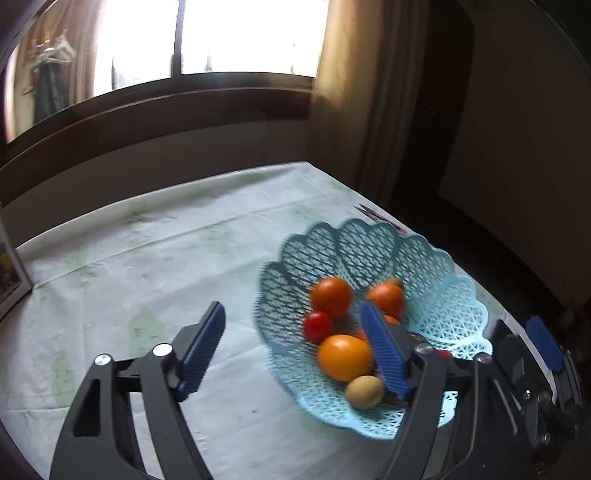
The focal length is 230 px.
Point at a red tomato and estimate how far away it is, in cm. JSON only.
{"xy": [317, 327], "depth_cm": 17.3}
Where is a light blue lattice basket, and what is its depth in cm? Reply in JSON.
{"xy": [358, 252], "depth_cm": 24.5}
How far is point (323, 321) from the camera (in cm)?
17.6
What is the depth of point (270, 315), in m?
0.16
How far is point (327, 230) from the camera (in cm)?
23.4
